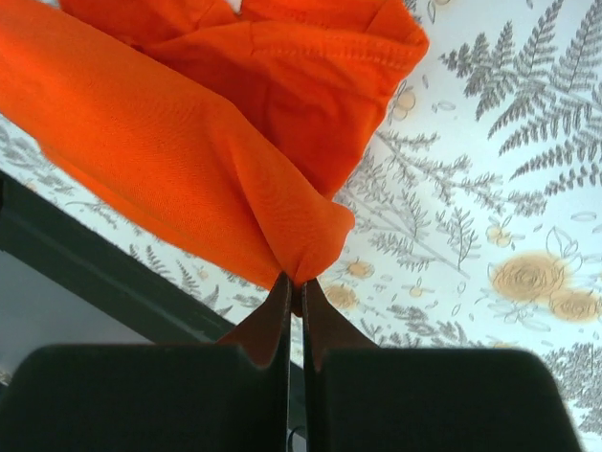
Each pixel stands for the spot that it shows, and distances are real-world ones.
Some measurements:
The distance separating the spot at (307,305) and the spot at (528,222) is roughly 0.194 metres.
Between the spot at (269,85) and the spot at (505,227), the one that comes first in depth is the spot at (269,85).
The estimated depth of the spot at (122,183) from the camera is 0.144 metres.
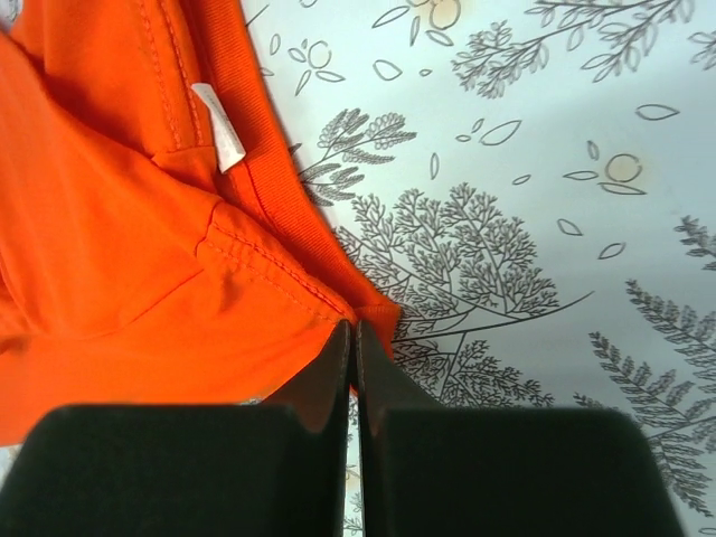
The distance separating the spot at (415,265) and the spot at (568,376) is roughly 0.057 metres.
Between the spot at (415,265) and the spot at (530,105), the one that comes first in depth is the spot at (530,105).
The estimated depth of the spot at (674,420) from the camera is 0.121 metres.
